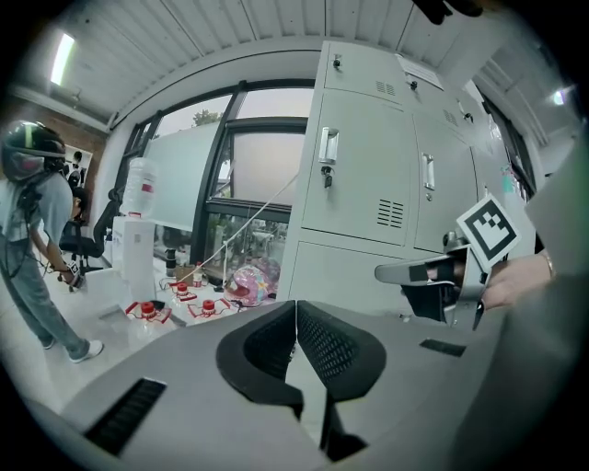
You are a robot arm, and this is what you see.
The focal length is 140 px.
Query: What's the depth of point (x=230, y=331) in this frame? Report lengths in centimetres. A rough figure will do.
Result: Around 6 centimetres.
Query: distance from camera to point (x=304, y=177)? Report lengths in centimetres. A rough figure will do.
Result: I'd estimate 32 centimetres.
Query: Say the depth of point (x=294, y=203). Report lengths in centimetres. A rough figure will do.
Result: Somewhere near 32 centimetres.
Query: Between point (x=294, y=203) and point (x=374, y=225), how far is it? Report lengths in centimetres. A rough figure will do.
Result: They're about 20 centimetres apart.
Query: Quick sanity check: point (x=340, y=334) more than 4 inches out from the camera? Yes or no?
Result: no
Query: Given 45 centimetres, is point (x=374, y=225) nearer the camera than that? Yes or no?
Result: yes
